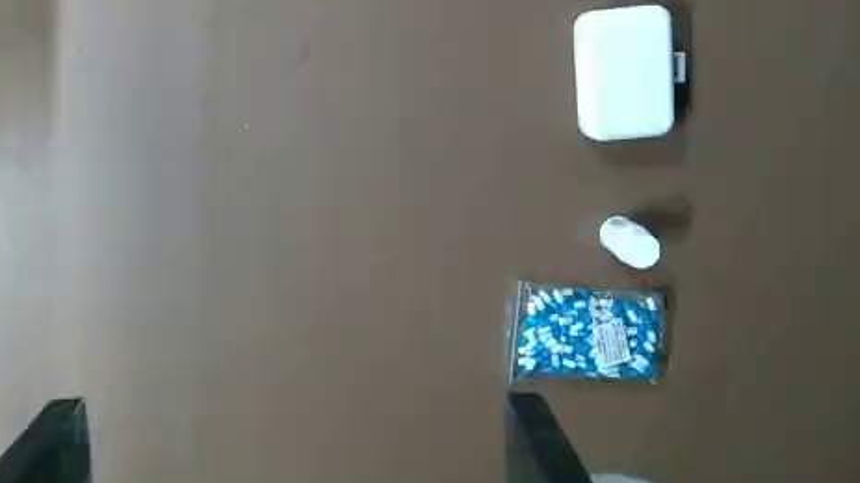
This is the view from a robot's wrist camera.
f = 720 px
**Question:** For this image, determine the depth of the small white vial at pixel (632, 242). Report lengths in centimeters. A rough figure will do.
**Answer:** 60 centimeters

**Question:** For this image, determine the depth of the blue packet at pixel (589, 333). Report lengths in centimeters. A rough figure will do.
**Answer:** 65 centimeters

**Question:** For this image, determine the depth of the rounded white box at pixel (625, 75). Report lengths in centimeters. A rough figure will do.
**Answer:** 59 centimeters

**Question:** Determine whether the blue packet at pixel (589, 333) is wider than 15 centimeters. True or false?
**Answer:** False

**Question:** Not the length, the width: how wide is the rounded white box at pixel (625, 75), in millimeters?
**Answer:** 78 millimeters

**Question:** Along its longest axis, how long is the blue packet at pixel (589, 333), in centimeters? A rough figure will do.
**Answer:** 14 centimeters

